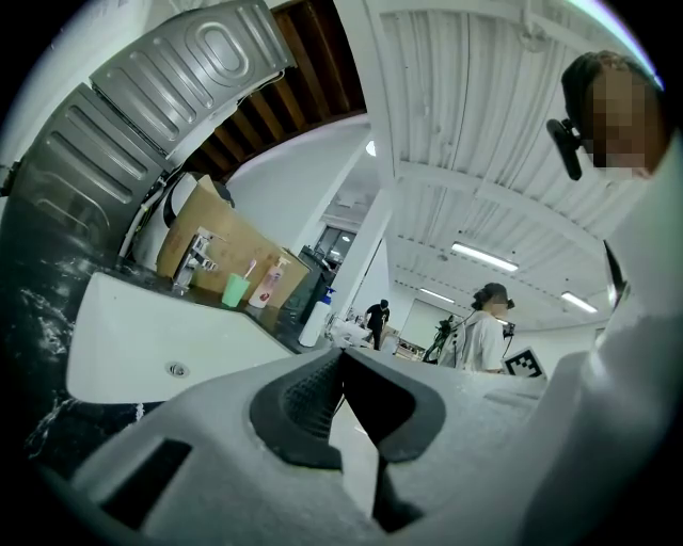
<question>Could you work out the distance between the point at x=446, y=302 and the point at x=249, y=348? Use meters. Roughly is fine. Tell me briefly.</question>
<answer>The point at x=446, y=302 and the point at x=249, y=348 sit about 5.8 metres from each other.</answer>
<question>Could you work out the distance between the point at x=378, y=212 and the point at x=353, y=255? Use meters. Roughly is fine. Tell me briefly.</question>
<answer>The point at x=378, y=212 and the point at x=353, y=255 sit about 0.7 metres from each other.</answer>
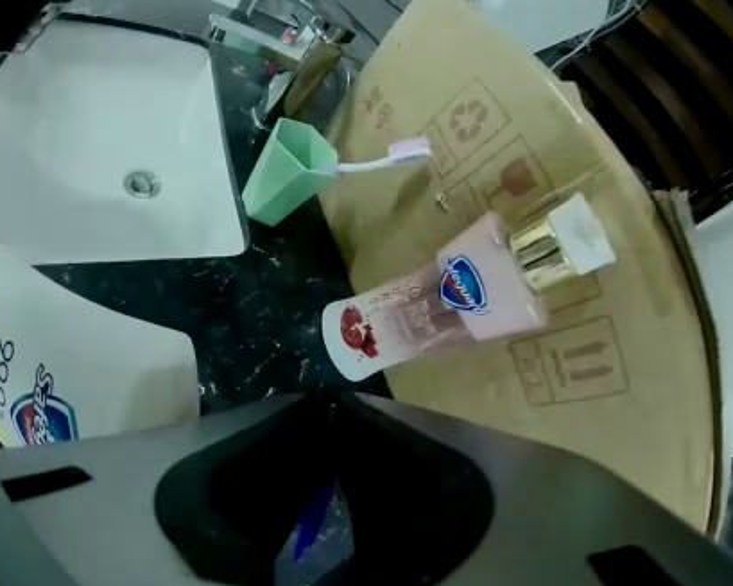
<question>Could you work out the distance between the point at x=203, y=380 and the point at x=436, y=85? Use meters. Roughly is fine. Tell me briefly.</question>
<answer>The point at x=203, y=380 and the point at x=436, y=85 sit about 0.3 metres from each other.</answer>
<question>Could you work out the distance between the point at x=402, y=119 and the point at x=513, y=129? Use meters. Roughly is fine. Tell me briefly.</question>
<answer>The point at x=402, y=119 and the point at x=513, y=129 sit about 0.1 metres from each other.</answer>
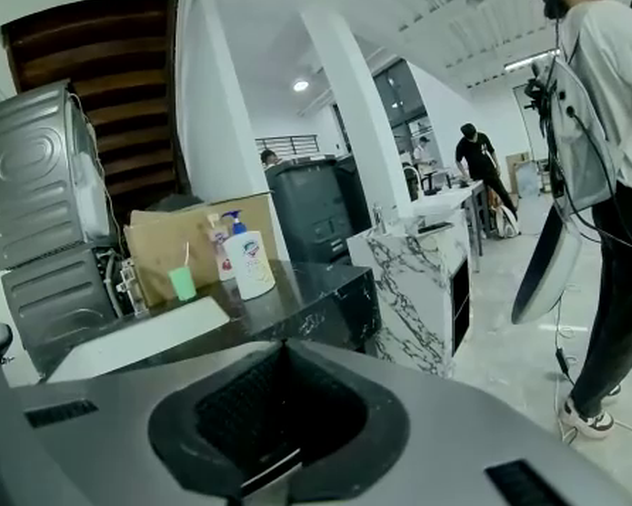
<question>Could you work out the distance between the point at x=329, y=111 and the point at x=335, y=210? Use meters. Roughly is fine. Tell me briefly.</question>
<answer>The point at x=329, y=111 and the point at x=335, y=210 sit about 4.2 metres from each other.</answer>
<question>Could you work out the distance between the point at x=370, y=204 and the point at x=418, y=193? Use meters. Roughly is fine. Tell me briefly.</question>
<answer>The point at x=370, y=204 and the point at x=418, y=193 sit about 0.8 metres from each other.</answer>
